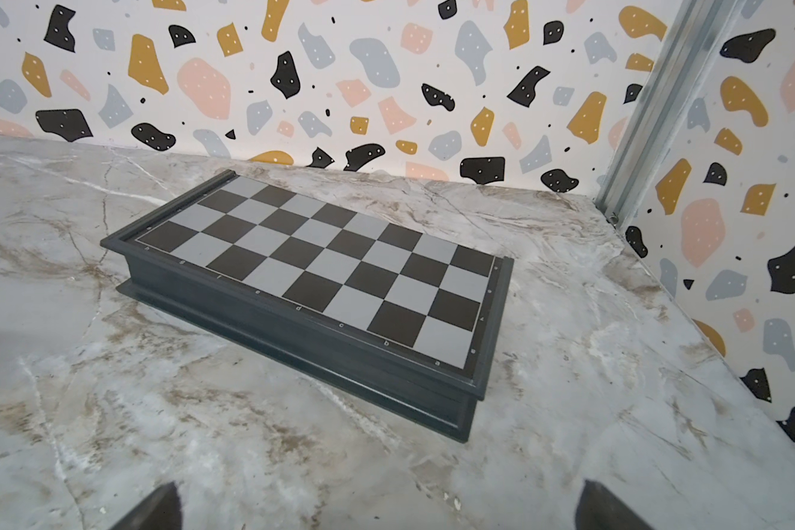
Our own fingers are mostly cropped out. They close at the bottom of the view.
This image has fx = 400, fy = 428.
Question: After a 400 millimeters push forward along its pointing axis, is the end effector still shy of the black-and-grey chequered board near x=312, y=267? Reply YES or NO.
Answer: NO

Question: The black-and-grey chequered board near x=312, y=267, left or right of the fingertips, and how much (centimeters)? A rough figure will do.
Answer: 5 centimeters left

